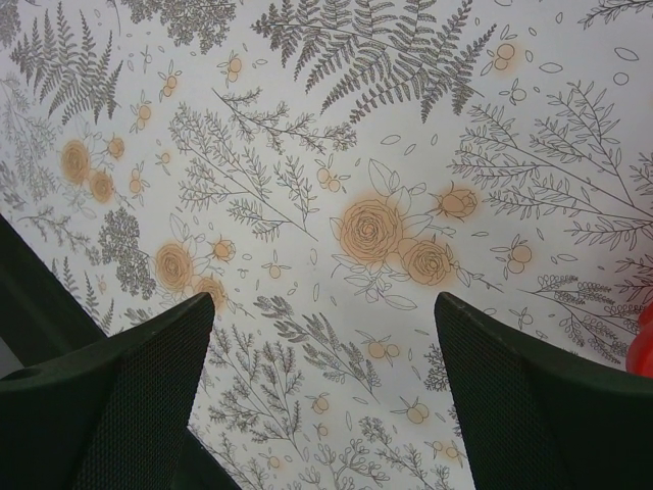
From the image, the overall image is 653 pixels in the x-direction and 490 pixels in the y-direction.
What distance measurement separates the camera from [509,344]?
94mm

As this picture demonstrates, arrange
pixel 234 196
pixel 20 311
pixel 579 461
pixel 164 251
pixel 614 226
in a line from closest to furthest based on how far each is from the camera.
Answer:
1. pixel 579 461
2. pixel 614 226
3. pixel 234 196
4. pixel 164 251
5. pixel 20 311

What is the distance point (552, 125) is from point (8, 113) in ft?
1.590

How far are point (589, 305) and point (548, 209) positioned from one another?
0.180 ft

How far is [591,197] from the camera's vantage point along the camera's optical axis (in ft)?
0.669

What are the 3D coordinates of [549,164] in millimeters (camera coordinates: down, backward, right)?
(-45, -210, 118)

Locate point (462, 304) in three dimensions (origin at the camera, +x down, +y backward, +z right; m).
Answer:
(0.018, -0.129, 0.044)

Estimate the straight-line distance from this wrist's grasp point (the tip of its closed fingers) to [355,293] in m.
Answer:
0.117

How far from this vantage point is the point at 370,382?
26.6 cm

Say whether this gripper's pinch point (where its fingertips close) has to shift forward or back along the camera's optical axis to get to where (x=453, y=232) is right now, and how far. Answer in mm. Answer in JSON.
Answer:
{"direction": "forward", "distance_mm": 85}

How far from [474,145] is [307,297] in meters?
0.144

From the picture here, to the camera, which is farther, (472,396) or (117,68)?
(117,68)

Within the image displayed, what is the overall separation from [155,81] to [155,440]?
0.974 feet

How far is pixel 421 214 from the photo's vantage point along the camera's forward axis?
9.47 inches

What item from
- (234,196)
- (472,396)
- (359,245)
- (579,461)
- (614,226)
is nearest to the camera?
(579,461)

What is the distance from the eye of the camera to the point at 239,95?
0.934 ft

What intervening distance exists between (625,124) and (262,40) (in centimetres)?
22.2

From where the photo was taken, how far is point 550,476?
2.89 inches

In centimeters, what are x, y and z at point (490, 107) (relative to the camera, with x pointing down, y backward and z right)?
(-7.8, -21.9, 9.0)

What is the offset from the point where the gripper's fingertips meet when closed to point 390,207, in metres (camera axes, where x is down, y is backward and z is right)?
(-0.045, -0.099, 0.041)

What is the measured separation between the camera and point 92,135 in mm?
352

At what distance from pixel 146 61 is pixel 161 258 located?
6.25 inches

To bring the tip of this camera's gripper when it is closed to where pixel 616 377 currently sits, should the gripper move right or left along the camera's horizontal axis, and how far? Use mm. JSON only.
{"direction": "right", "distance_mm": 55}

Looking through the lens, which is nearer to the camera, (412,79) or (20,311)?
(412,79)

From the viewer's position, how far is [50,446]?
0.063 meters

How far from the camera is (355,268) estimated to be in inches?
10.31

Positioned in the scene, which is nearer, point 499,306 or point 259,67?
point 499,306
